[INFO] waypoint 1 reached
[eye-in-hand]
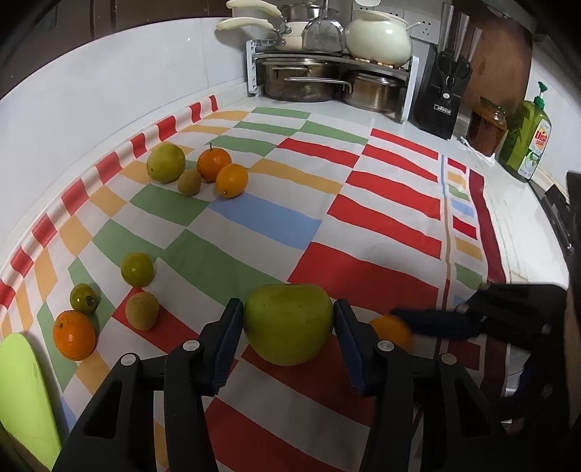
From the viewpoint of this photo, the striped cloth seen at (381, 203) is 21.5 cm away.
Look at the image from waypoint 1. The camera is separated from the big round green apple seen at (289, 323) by 9.9 cm.
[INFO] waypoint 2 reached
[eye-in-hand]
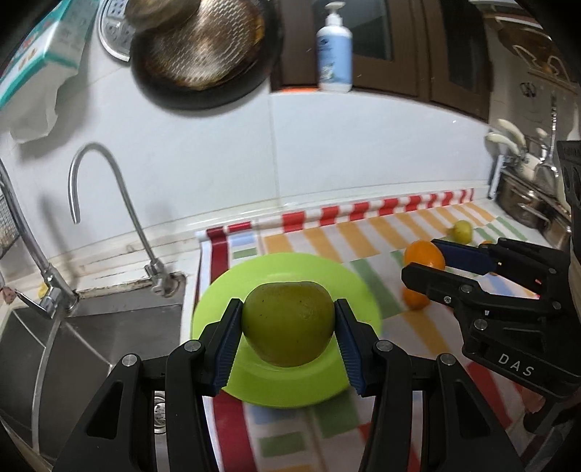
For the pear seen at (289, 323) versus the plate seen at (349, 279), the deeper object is the plate.
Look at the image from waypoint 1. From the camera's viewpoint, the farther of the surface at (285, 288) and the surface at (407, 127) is the surface at (407, 127).
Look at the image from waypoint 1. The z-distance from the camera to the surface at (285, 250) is 17.8 cm.
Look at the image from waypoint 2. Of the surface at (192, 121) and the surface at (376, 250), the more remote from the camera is the surface at (376, 250).
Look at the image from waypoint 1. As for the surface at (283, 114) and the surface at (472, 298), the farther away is the surface at (283, 114).
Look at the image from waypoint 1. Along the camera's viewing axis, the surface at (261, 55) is 39.0 cm out.
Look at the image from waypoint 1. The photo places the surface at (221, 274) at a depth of 16.4 cm.
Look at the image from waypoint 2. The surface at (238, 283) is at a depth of 30.1 cm.
